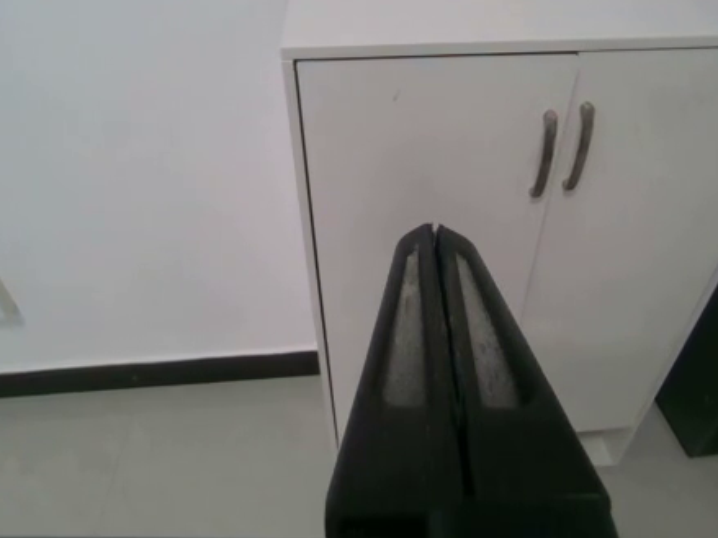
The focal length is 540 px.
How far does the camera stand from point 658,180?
0.529 meters

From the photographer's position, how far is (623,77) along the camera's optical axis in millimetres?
454

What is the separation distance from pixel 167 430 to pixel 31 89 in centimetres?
62.6

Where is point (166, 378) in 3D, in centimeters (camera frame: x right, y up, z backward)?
(-37.8, -21.5, -108.0)

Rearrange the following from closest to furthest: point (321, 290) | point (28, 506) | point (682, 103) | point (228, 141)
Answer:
point (682, 103), point (321, 290), point (228, 141), point (28, 506)

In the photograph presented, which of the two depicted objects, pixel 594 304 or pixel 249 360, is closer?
pixel 594 304

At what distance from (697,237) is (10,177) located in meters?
0.911

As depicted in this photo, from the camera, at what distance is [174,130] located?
0.759 m

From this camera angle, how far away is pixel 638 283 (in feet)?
2.060

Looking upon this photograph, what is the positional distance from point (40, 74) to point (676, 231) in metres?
0.795

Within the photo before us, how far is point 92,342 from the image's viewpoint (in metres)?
1.021

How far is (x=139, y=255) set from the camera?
897 mm

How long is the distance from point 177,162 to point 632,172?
60.1 centimetres

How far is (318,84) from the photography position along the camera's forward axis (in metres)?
0.437

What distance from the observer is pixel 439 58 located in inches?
16.93

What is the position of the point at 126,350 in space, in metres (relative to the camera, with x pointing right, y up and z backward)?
(-0.436, -0.154, -1.038)

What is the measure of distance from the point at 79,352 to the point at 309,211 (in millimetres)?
738

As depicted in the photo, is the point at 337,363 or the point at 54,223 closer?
the point at 337,363

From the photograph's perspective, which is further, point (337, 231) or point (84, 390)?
point (84, 390)

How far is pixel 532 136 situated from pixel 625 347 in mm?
382

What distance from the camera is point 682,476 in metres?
0.927

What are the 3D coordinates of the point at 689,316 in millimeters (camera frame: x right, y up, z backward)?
(430, -62, -673)

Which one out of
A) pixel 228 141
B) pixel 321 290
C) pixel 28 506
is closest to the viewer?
pixel 321 290
